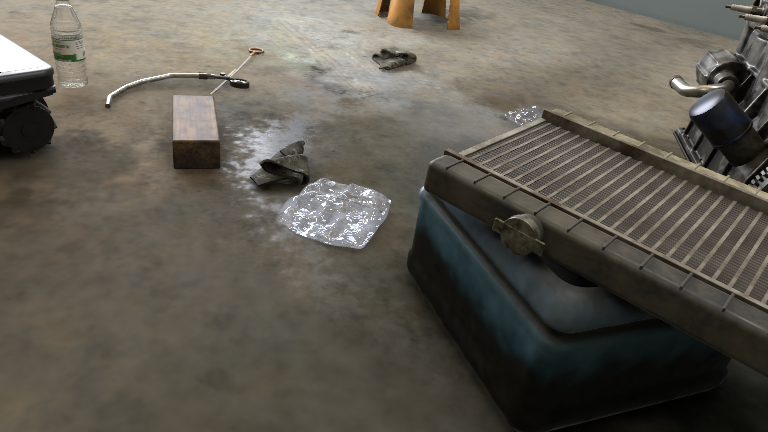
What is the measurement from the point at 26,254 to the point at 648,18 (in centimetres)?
314.2

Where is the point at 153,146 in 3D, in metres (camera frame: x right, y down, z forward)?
(-0.457, -0.138, 1.216)

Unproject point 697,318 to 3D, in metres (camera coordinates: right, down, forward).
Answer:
(0.296, 0.097, 0.580)

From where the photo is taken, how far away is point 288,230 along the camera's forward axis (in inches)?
40.25

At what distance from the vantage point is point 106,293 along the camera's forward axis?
831 mm

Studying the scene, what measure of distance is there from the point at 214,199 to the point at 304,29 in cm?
119.7

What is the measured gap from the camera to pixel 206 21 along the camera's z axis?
2029 millimetres

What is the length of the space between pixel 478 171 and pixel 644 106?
1356mm

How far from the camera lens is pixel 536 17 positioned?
9.198 feet

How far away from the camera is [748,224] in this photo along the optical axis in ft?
2.489

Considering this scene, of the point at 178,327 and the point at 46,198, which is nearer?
the point at 178,327

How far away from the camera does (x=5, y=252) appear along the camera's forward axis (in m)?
0.877

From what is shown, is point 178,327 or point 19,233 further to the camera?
point 19,233

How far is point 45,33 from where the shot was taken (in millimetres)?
1712

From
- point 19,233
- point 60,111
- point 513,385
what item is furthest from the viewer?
point 60,111

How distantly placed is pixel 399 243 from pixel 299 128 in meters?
0.480

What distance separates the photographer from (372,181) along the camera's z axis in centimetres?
121.2

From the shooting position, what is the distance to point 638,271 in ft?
1.986

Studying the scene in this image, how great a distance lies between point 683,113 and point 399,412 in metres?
1.542

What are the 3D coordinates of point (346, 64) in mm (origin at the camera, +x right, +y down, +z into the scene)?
(-112, -452, 1833)

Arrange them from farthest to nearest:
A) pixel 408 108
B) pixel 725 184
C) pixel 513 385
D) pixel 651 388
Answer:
pixel 408 108 > pixel 725 184 > pixel 651 388 > pixel 513 385

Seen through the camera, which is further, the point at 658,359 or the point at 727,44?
the point at 727,44

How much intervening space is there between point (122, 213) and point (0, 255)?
0.186 metres
